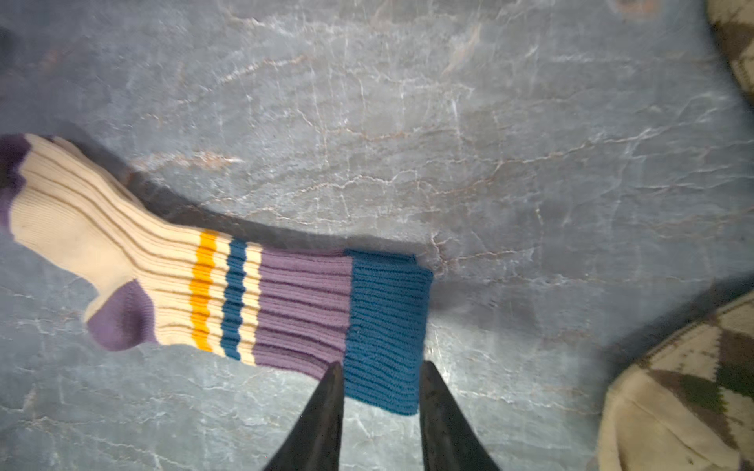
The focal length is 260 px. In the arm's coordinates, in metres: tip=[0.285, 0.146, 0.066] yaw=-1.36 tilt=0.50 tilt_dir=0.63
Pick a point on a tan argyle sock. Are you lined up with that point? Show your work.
Tan argyle sock: at (679, 403)
Where the gripper would land: (399, 331)
Error right in the picture ≈ 0.121 m
Error up in the picture ≈ -0.019 m
Picture right, in the arm's axes = (cos(yaw), sin(yaw)) = (cos(-1.36), sin(-1.36)) = (0.209, -0.978)
Picture up, in the arm's axes = (-sin(yaw), cos(yaw)) = (0.978, 0.209)
Move = error right × picture right + error up × picture up = 0.121 × (0.209, -0.978) + (-0.019) × (0.978, 0.209) = (0.007, -0.122) m
New position = tip + move = (0.285, 0.146) + (0.007, -0.122) = (0.292, 0.024) m
Length of the move = √(0.007² + (-0.122)²) = 0.122 m
Lined up (within 0.02 m)? 0.122 ≥ 0.02, so no
